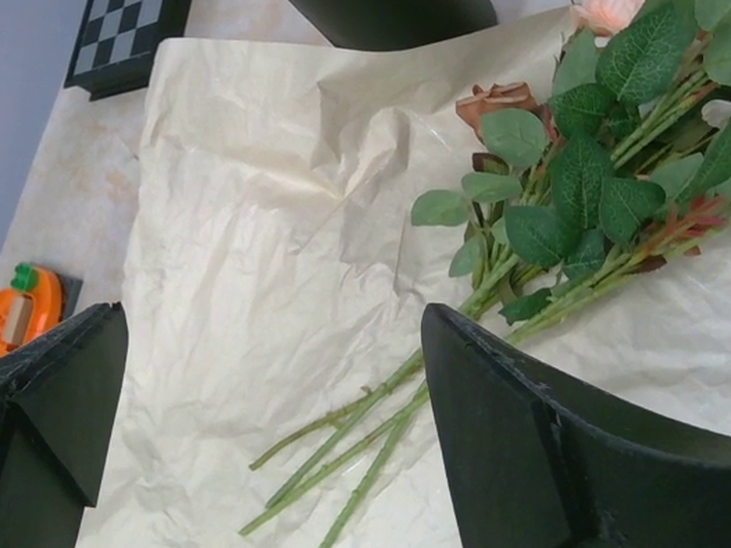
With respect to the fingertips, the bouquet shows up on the right side of the frame.
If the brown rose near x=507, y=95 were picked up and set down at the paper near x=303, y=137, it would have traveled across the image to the left.
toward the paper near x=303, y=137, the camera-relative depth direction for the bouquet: farther
